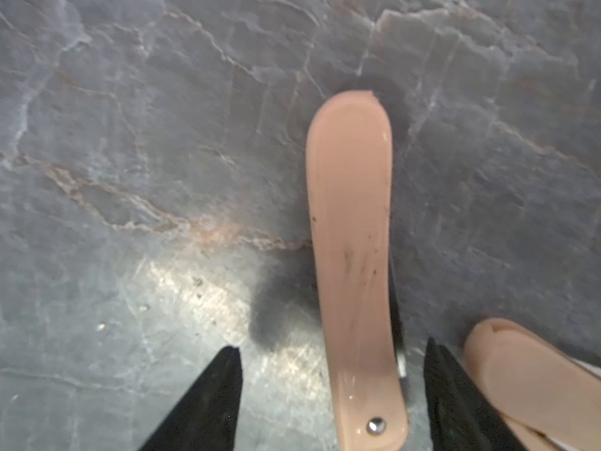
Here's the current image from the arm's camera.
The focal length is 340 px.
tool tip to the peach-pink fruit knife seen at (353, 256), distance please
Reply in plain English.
The Euclidean distance from the gripper fingertips to the peach-pink fruit knife seen at (353, 256) is 3.3 cm.
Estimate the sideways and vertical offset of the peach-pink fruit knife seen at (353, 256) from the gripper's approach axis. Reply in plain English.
To line the gripper up with the peach-pink fruit knife seen at (353, 256) in its own frame, it should move 0.6 cm right and 3.1 cm up.
